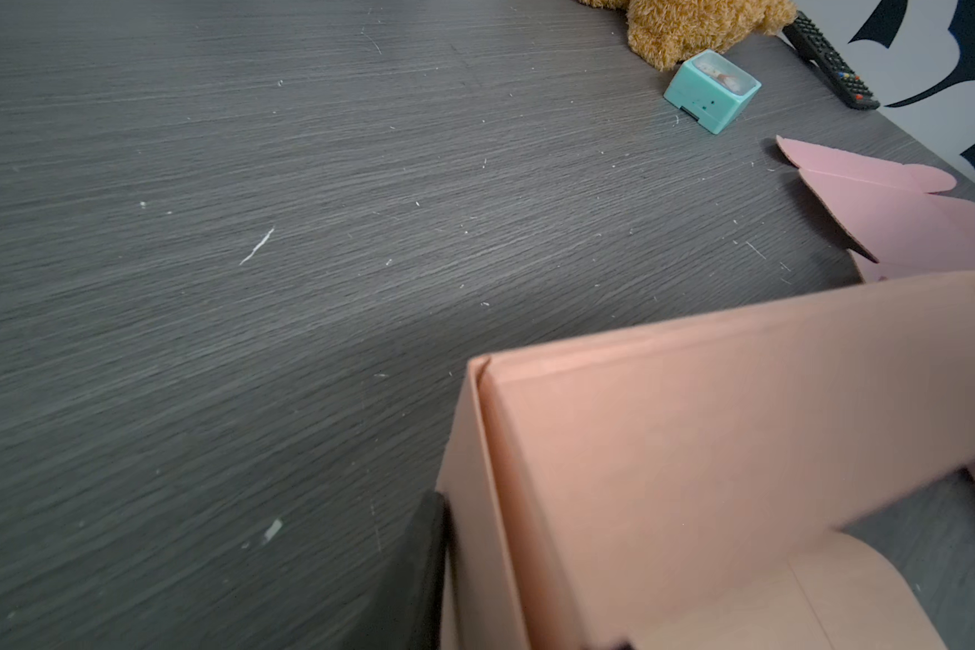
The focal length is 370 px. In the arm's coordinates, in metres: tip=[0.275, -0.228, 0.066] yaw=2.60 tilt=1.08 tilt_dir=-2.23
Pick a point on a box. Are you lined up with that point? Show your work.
Box: pixel (661, 463)
Where the gripper would land if lowered vertically: (477, 517)
Offset right in the picture: about 0.019 m
Offset up in the picture: about 0.002 m
Picture right, in the arm's axes = (cos(yaw), sin(yaw)) = (cos(2.60), sin(2.60)) = (-0.857, 0.516)
Picture up, in the arm's axes = (-sin(yaw), cos(yaw)) = (-0.516, -0.857)
Move = offset right * picture right + offset up * picture up = 0.019 * (-0.857, 0.516) + 0.002 * (-0.516, -0.857) = (-0.017, 0.008) m
Goal = tip + move = (0.275, -0.228) + (-0.017, 0.008) = (0.258, -0.220) m
Length of the move = sqrt((-0.017)^2 + 0.008^2) = 0.019 m
Lined up (within 0.02 m)? 0.019 < 0.02, so yes
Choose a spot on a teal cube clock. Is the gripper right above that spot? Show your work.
Teal cube clock: pixel (713, 90)
Where the gripper would land if lowered vertically: (477, 517)
Offset right in the picture: about 0.209 m
Offset up in the picture: about 0.303 m
Picture right, in the arm's axes = (cos(yaw), sin(yaw)) = (cos(2.60), sin(2.60)) = (-0.857, 0.516)
Picture up, in the arm's axes = (-sin(yaw), cos(yaw)) = (-0.516, -0.857)
Move = offset right * picture right + offset up * picture up = 0.209 * (-0.857, 0.516) + 0.303 * (-0.516, -0.857) = (-0.335, -0.152) m
Goal = tip + move = (0.275, -0.228) + (-0.335, -0.152) = (-0.060, -0.380) m
Length of the move = sqrt((-0.335)^2 + (-0.152)^2) = 0.368 m
Lined up (within 0.02 m)? 0.368 >= 0.02, so no
